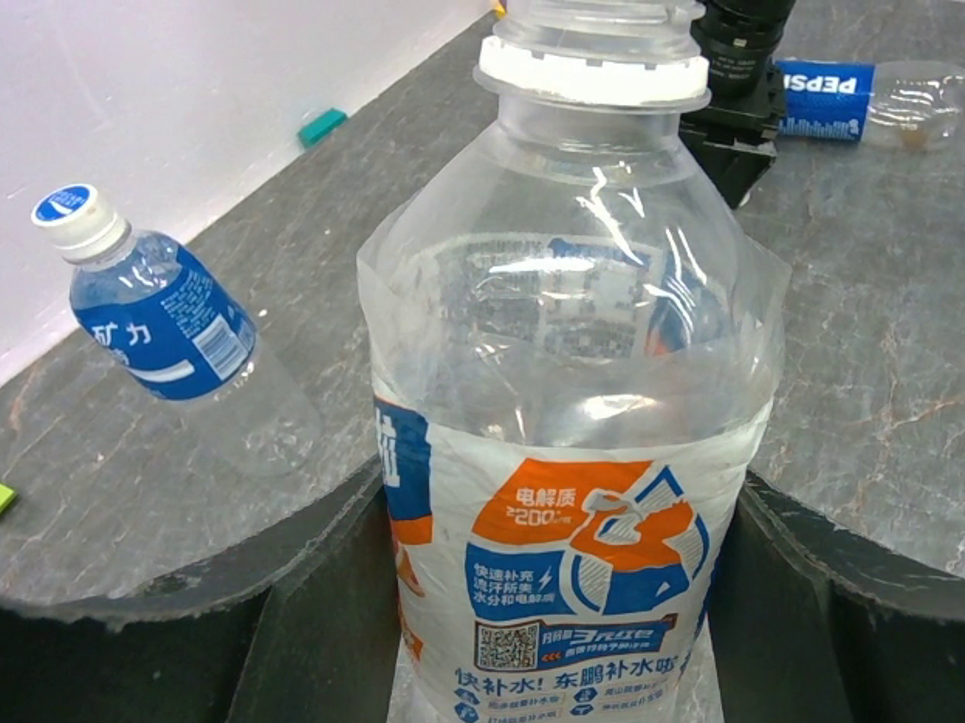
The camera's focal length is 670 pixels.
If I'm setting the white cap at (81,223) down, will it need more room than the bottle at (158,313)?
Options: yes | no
no
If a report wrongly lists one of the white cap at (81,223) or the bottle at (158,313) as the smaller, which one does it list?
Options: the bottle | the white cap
the bottle
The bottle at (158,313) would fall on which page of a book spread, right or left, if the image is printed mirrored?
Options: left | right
right
